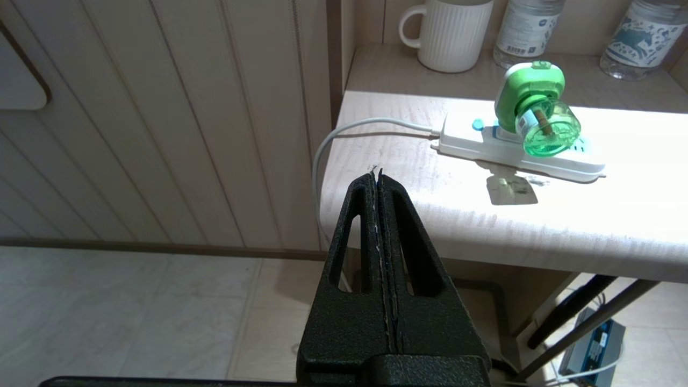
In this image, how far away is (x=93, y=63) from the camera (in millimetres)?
697

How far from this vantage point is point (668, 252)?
0.327 metres

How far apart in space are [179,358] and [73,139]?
0.645m

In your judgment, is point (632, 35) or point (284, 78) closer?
point (632, 35)

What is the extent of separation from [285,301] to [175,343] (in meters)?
0.331

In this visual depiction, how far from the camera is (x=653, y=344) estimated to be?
3.163 ft

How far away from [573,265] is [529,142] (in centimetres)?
14.7

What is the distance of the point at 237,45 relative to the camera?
2.086 ft

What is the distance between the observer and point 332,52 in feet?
1.407

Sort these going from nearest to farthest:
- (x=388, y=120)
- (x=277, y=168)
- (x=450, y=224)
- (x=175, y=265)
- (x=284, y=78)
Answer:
(x=450, y=224)
(x=388, y=120)
(x=284, y=78)
(x=277, y=168)
(x=175, y=265)

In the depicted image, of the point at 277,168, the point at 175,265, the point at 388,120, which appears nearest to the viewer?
the point at 388,120

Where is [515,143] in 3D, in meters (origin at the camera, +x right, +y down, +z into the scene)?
(0.178, -0.058, 0.363)

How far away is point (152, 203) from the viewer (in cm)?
103.3

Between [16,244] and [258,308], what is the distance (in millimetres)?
972

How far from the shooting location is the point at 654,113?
441 millimetres

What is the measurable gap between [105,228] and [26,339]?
378 millimetres

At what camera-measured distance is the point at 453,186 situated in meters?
0.364

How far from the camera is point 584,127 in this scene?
426 millimetres

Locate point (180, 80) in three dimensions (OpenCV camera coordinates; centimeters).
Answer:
(-33.3, -23.9, 70.5)

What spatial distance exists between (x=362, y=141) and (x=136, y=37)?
527 mm

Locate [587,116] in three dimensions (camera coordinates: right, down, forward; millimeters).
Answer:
(308, -104, 439)

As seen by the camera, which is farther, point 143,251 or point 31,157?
point 143,251
